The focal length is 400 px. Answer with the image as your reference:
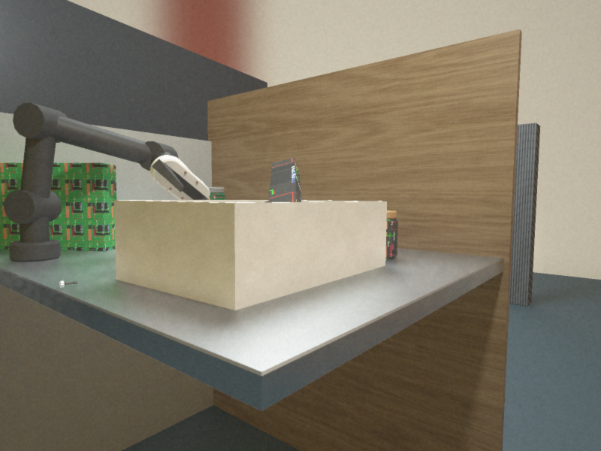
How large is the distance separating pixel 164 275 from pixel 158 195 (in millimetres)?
836

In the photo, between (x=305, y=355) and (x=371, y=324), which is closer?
(x=305, y=355)

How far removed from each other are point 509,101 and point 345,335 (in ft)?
2.308

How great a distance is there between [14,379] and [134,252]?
29.49 inches

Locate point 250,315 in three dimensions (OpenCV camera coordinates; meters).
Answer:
(-0.054, 0.096, 0.429)

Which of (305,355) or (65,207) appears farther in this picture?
(65,207)

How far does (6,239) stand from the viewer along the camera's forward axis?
922 mm

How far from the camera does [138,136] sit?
1235mm

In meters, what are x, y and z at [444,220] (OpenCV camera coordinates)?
(0.335, -0.011, 0.930)

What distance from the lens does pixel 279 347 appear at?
33.8 centimetres

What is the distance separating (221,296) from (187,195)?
1.314ft

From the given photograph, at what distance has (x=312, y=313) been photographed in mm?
439

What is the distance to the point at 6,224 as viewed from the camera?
91.9 centimetres

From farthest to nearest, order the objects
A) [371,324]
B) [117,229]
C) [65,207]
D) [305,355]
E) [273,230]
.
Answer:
[65,207]
[117,229]
[273,230]
[371,324]
[305,355]

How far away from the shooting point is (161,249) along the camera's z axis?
529mm

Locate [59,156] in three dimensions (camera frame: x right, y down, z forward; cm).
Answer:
(-64.3, -18.4, 106.8)

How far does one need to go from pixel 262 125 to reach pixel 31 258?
2.491 feet

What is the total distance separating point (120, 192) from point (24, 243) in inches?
18.13

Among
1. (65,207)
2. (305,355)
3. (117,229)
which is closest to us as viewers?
(305,355)

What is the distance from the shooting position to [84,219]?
2.963 ft

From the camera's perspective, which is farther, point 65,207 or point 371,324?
point 65,207

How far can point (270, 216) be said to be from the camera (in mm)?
485

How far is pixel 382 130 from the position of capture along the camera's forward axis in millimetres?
1018
